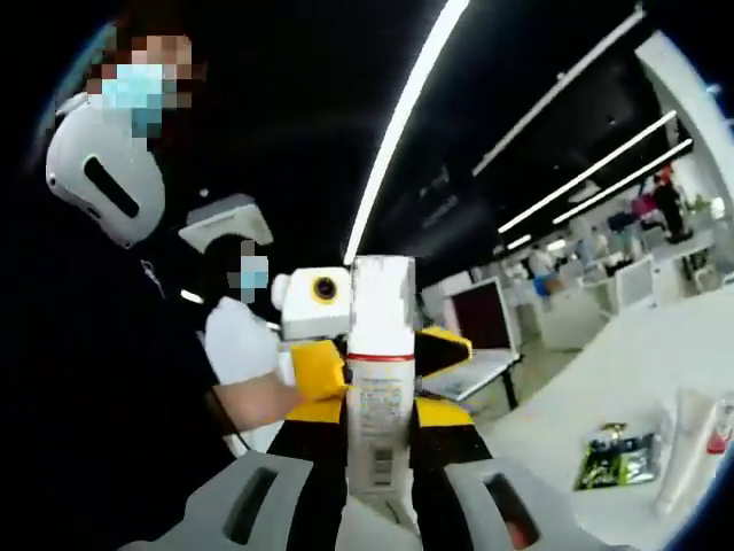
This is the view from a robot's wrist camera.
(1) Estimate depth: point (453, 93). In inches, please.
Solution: Around 69.6 in.
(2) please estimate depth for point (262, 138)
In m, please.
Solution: It's about 1.718 m away.
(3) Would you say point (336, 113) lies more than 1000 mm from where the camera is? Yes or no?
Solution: yes
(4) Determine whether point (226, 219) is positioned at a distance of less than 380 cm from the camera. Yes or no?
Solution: yes
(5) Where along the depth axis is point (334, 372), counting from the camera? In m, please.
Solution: About 0.099 m from the camera.
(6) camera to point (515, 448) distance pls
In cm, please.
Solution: That's 38.0 cm.
